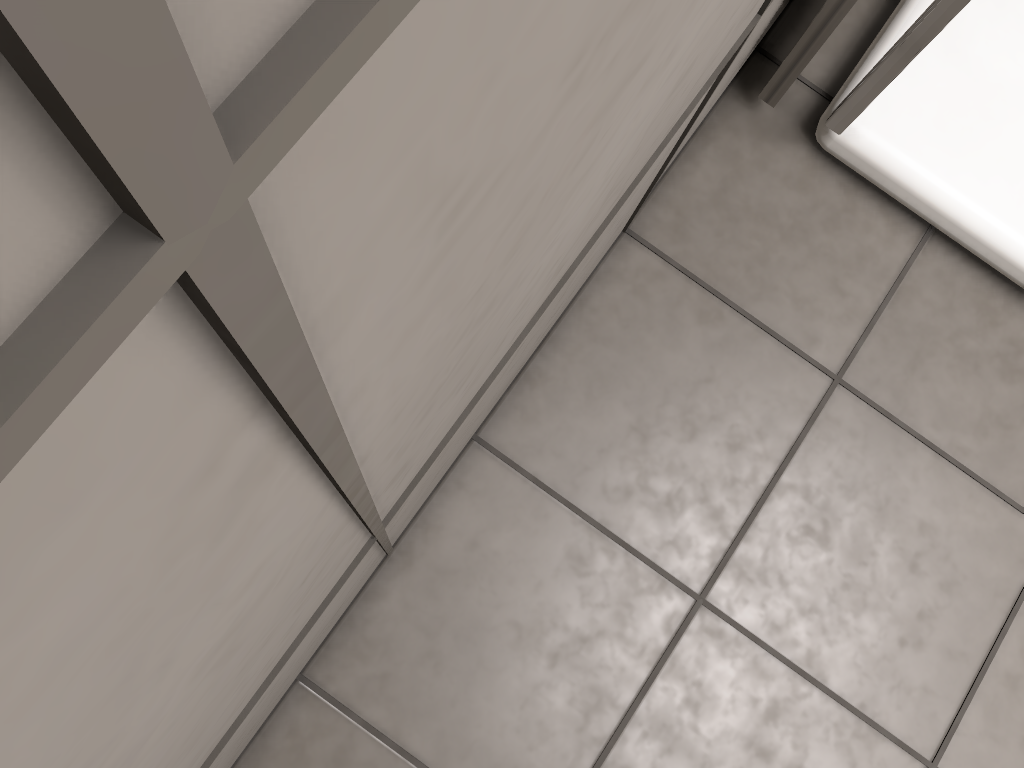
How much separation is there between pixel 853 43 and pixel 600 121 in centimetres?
136.5

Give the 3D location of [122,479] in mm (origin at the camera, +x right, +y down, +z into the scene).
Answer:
(-57, 14, 133)

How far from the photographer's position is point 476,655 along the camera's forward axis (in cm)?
124.1

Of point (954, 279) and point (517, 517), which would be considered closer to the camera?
point (517, 517)

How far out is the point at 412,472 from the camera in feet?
2.213

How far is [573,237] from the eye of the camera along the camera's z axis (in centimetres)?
60.8

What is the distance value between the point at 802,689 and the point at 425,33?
132.1 centimetres

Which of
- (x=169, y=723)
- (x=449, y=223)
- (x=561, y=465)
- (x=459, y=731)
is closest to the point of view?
(x=449, y=223)

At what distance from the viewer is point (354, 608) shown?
1236 millimetres

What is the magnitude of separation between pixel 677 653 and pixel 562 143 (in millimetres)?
1095

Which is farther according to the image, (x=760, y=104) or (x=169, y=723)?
(x=760, y=104)

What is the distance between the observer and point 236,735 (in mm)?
824

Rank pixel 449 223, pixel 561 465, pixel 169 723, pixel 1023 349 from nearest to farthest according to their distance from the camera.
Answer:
1. pixel 449 223
2. pixel 169 723
3. pixel 561 465
4. pixel 1023 349

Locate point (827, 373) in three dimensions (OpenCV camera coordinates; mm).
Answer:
(481, -16, 1382)

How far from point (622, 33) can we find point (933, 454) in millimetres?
1283

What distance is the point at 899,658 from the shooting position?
1.307 meters

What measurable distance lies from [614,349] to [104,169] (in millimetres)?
1296

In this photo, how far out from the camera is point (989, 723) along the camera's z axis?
4.272ft

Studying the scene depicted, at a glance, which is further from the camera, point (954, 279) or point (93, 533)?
point (954, 279)

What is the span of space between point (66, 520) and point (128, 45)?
3.20 inches

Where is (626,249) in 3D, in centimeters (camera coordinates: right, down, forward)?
(17.6, -20.7, 139.2)

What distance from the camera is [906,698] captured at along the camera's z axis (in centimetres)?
129.6

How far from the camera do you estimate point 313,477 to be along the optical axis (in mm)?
285
